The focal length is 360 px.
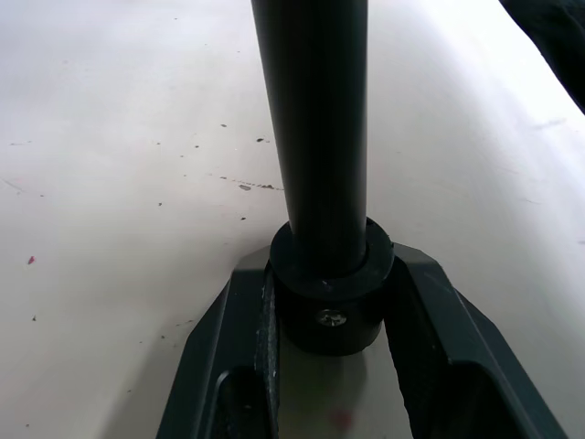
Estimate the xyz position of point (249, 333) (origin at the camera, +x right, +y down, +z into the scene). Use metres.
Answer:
(-0.008, 0.020, 0.062)

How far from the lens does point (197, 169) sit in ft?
0.430

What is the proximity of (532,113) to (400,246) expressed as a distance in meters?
0.141

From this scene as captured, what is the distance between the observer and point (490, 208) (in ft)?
0.424

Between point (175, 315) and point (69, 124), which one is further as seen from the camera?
point (69, 124)

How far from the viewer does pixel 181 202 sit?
0.393ft

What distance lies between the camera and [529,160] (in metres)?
0.151

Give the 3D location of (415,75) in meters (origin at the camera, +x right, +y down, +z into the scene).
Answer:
(0.064, -0.076, 0.193)

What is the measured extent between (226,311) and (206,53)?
16.3cm

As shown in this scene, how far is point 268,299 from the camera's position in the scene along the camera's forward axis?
0.231 ft

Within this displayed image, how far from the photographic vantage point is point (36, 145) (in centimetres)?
13.1

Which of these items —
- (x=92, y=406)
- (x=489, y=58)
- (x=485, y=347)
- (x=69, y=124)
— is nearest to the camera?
(x=485, y=347)

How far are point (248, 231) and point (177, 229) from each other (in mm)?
22

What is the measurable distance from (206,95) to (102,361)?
0.118 meters

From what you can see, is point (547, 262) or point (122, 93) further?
point (122, 93)

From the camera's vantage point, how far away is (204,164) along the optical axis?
133mm

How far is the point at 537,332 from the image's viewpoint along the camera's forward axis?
0.319 ft

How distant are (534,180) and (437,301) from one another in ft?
0.350

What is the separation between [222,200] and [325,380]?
2.57 inches

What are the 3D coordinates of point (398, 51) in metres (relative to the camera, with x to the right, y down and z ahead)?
(0.059, -0.096, 0.208)

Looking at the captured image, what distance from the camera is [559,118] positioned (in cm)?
17.6

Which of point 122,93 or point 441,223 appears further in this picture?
point 122,93

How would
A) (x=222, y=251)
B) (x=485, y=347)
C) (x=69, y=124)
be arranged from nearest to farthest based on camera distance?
(x=485, y=347)
(x=222, y=251)
(x=69, y=124)
